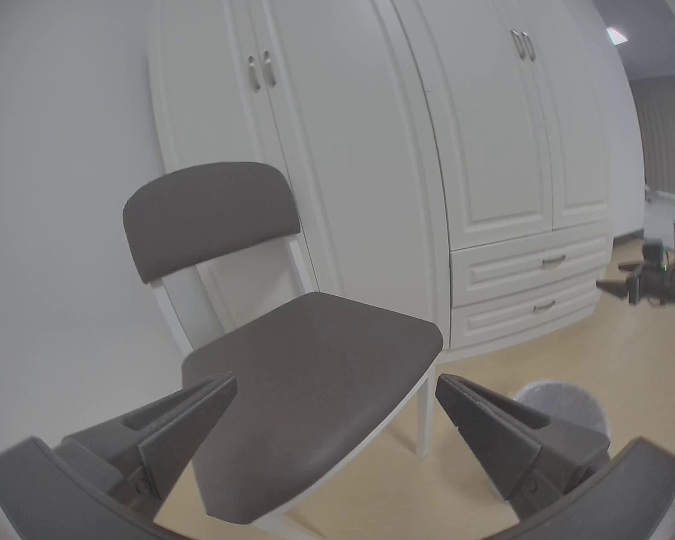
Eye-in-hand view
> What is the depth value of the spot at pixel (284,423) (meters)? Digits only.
0.217
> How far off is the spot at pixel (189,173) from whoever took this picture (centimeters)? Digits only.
38.9
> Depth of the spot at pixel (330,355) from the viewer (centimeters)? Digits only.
32.1
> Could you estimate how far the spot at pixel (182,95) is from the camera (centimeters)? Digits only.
47.1
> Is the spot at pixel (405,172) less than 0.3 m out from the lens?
Nope.
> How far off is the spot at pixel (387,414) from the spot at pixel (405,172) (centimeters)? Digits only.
53.5
